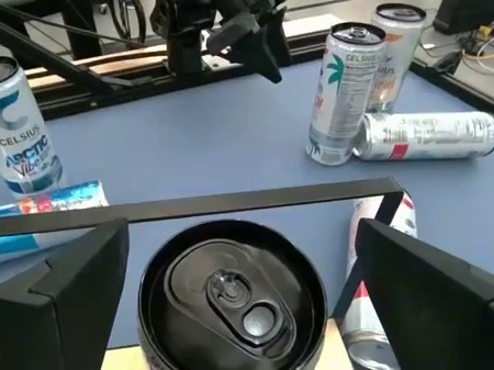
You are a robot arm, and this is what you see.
**Question:** am i left of the silver can at pixel (459, 134)
True or false?
**Answer:** True.

